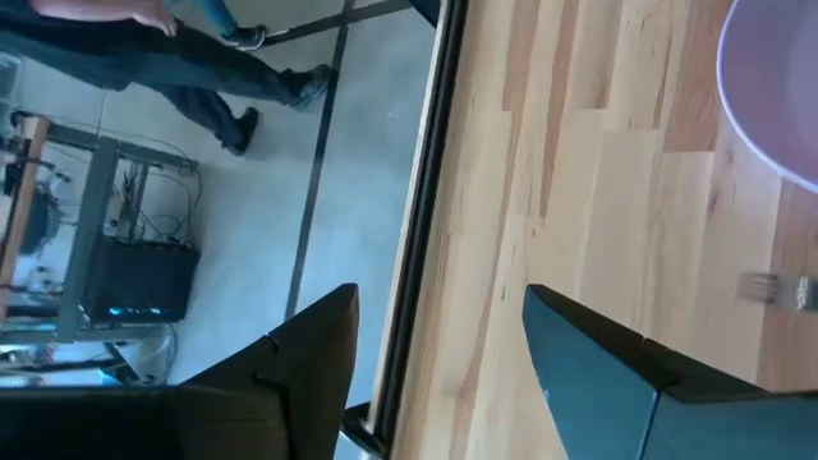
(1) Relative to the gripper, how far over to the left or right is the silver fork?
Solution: Right by 26.6 cm
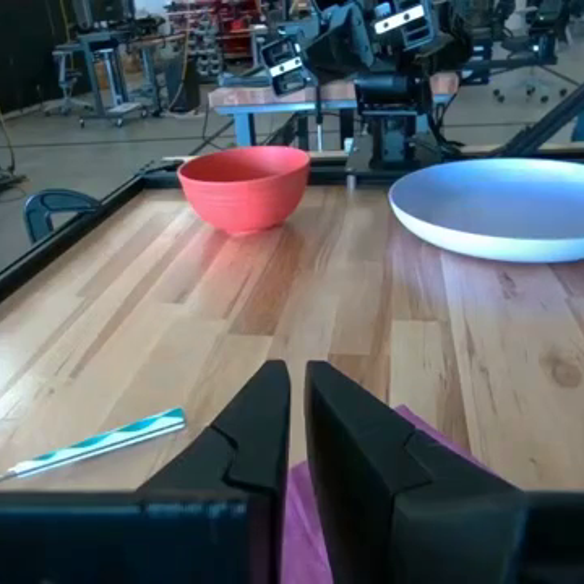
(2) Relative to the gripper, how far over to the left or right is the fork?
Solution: Left by 6.9 cm
